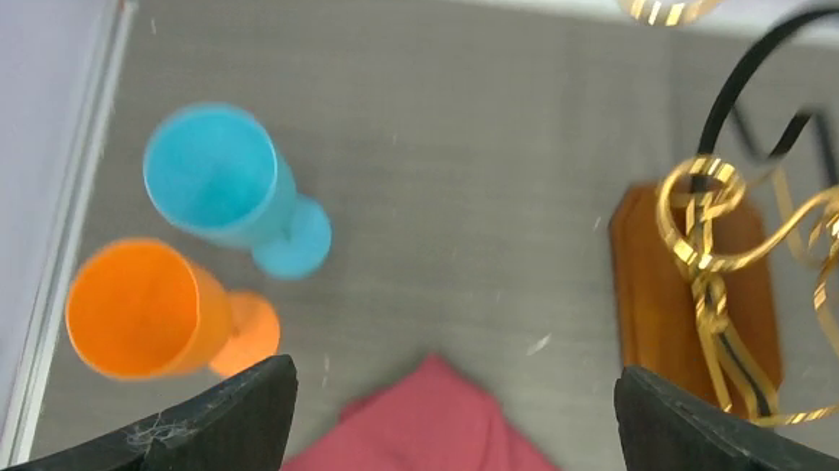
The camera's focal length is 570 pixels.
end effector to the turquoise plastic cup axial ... 23.6 cm
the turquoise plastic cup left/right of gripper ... left
